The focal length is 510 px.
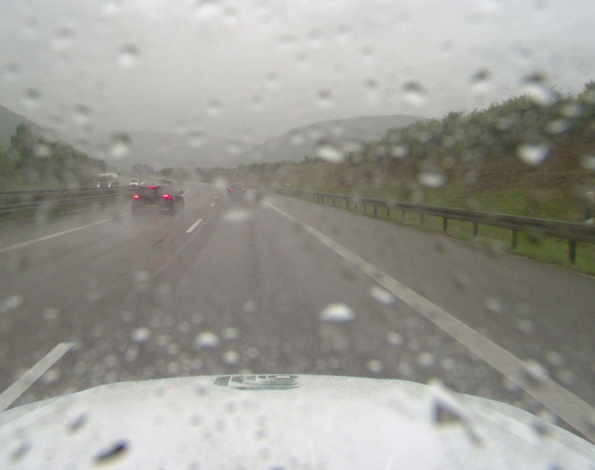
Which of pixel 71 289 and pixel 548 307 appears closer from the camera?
pixel 548 307

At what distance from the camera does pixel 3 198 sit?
2029cm

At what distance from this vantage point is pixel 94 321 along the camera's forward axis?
5773mm

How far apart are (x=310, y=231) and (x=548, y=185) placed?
9.48 metres

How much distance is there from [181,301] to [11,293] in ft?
7.98

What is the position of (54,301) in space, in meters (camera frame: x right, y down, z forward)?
(-3.23, 0.85, 6.60)

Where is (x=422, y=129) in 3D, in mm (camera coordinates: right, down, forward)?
(9263, -8001, 39360)

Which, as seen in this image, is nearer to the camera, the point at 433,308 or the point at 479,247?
the point at 433,308

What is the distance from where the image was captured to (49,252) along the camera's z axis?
11.0 m

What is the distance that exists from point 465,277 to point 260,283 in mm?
3192

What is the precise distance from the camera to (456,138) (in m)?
37.8

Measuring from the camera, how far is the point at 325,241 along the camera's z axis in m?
13.6

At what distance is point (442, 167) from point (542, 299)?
28007 millimetres

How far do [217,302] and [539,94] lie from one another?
25.1m

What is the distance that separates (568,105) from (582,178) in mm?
8250

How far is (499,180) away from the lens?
2339 cm

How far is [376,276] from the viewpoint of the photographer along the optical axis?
8399mm

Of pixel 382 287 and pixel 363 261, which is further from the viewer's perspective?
pixel 363 261

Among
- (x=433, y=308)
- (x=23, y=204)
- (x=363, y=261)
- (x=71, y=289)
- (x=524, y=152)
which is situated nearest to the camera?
(x=433, y=308)

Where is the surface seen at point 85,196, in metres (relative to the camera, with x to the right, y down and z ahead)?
(-14.16, -2.52, 32.75)

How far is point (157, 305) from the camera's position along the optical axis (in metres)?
6.42

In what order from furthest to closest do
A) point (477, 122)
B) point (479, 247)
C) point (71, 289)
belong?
point (477, 122) → point (479, 247) → point (71, 289)

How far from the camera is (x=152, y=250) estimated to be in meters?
11.9
